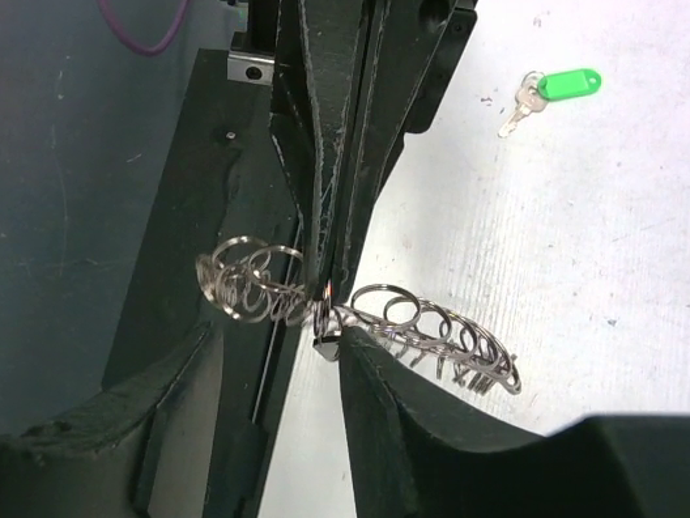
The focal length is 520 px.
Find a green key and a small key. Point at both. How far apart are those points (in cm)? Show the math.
Green key: at (573, 84), depth ≈ 40.8 cm
Small key: at (529, 101), depth ≈ 41.5 cm
Difference in the image plane ≈ 3.4 cm
Depth difference = 41.5 − 40.8 = 0.7 cm
Total distance = √(difference in the image plane² + depth difference²) = √(3.4² + 0.7²) = 3.5 cm
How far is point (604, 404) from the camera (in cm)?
35.7
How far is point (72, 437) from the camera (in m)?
0.07
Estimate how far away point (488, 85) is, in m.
0.43
